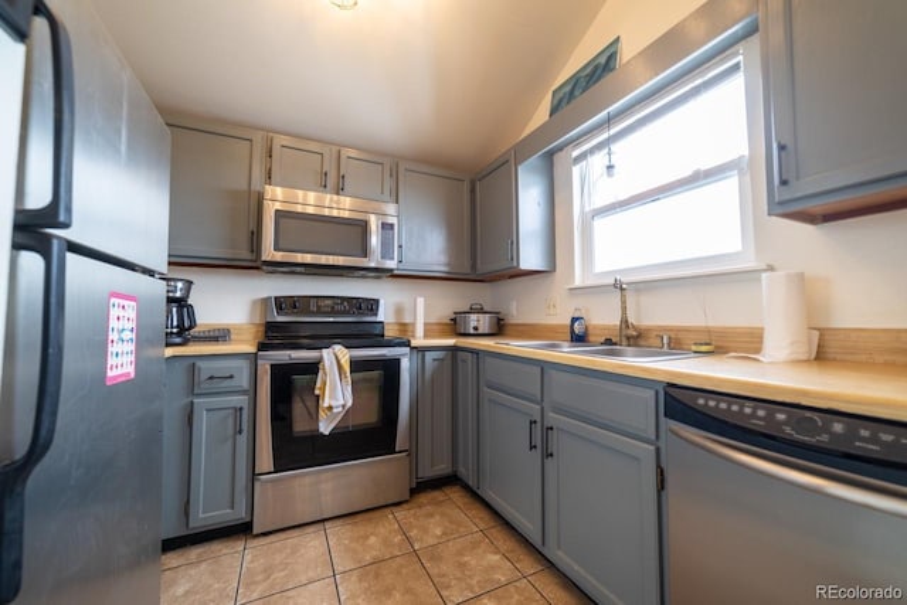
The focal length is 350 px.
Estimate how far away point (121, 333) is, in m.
0.852
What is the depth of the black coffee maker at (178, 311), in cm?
181.5
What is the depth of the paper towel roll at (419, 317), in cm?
258.4
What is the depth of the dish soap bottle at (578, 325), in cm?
201.0
